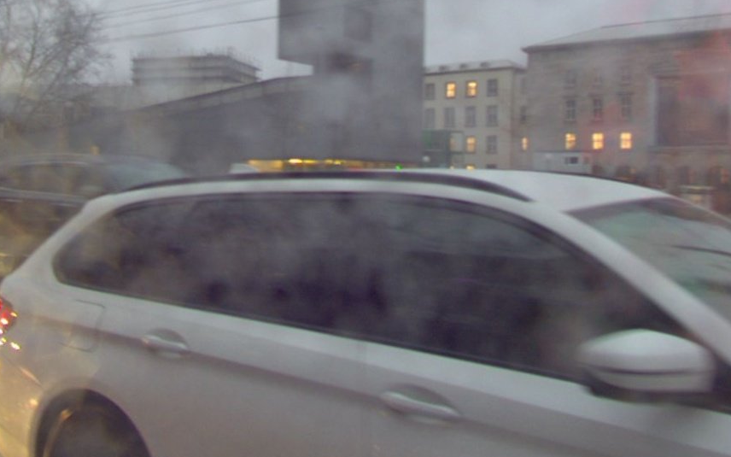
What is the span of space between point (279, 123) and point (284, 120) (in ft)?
1.36

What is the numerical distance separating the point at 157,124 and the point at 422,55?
18.5 metres

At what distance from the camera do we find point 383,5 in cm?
5209

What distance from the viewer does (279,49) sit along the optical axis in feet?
167

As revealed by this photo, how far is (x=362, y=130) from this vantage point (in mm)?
50660

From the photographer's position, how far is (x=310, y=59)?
4979 cm

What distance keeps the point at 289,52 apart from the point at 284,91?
91.0 inches

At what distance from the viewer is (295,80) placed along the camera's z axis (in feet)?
165

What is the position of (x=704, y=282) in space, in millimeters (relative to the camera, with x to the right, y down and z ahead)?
(1266, 188, 3409)

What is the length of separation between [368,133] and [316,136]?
11.4 feet

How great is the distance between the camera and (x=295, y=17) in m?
50.2

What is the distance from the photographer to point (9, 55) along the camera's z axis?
244ft

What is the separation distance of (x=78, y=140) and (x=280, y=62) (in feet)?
66.7

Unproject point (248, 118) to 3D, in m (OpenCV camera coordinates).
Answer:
(-7.28, -6.69, 52.39)

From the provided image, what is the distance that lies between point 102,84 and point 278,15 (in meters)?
21.3

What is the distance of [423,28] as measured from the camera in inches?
2200

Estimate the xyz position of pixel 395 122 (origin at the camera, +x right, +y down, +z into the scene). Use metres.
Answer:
(1.82, -6.48, 53.51)

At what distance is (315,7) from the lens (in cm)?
4921
